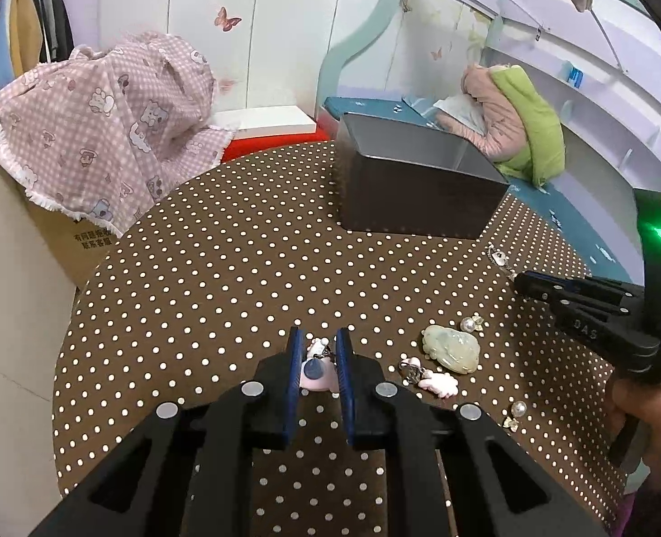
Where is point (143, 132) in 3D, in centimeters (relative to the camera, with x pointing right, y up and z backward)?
(-51.4, 37.9, -57.2)

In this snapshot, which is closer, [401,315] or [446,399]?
[446,399]

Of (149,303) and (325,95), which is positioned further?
(325,95)

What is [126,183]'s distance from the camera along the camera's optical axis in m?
0.516

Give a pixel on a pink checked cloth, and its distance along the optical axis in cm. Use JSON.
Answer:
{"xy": [106, 128], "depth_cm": 41.5}

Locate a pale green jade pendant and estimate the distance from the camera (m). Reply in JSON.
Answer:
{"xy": [451, 348], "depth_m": 0.158}

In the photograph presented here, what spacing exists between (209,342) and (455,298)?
173 mm

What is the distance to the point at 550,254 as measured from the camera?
0.859ft

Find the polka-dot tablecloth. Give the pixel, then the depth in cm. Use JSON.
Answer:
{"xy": [227, 273], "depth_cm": 17.8}

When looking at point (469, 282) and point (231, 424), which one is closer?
point (231, 424)

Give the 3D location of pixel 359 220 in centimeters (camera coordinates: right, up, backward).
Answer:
(2.3, 3.8, -21.7)

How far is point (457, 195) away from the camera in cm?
20.3

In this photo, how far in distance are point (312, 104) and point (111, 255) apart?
1467 mm

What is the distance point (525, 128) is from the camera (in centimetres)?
91.5

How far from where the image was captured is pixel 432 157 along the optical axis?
272 mm

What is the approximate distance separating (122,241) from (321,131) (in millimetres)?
1182

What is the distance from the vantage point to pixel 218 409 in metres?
0.067

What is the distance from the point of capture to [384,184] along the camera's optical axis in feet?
0.629

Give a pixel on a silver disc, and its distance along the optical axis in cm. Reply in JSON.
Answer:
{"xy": [314, 370], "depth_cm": 11.8}

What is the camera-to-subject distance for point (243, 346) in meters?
0.148

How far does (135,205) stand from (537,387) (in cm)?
80.3
